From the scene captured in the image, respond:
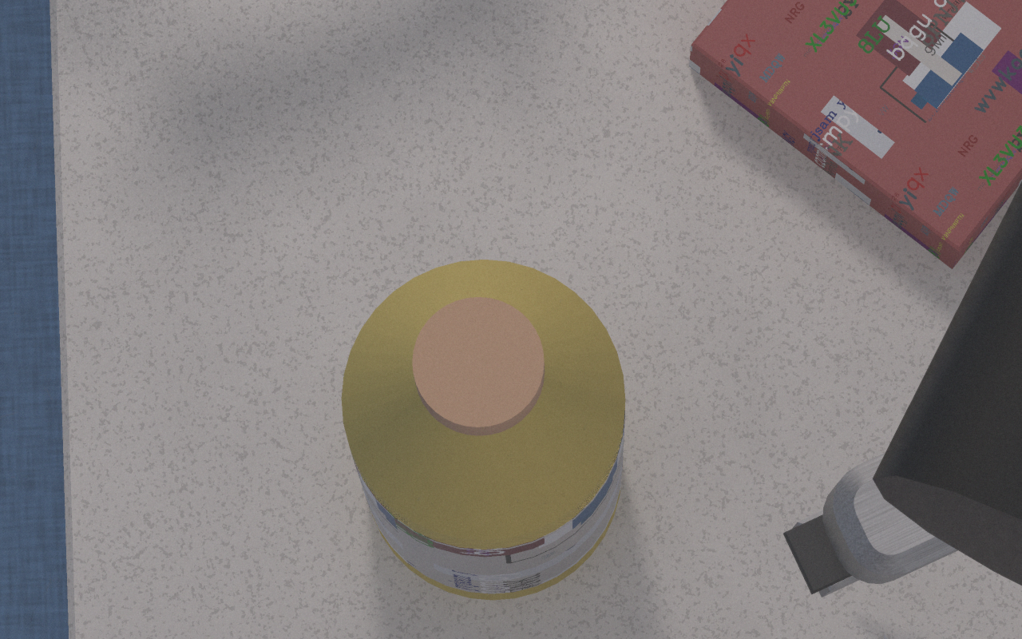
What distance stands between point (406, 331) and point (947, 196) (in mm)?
188

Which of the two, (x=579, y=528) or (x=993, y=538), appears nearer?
(x=993, y=538)

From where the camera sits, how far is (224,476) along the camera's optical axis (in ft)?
4.16

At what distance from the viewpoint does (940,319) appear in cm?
127.2

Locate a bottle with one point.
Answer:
[487, 427]

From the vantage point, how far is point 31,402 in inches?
82.33

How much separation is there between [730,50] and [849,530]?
26.7 cm

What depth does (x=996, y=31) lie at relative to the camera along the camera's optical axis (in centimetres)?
125.8

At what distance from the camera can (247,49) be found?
4.224 feet

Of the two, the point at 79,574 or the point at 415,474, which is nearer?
the point at 415,474

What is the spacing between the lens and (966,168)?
4.106 ft

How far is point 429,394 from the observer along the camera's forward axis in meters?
1.09

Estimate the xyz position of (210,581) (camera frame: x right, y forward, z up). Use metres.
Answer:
(-0.079, 1.263, -0.069)

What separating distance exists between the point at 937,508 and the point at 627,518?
0.39 meters

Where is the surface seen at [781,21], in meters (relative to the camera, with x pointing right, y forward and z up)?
(0.071, 1.259, 0.078)

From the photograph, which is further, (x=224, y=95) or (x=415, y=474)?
(x=224, y=95)

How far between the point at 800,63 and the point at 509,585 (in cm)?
15.7

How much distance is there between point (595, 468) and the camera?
113.9 cm
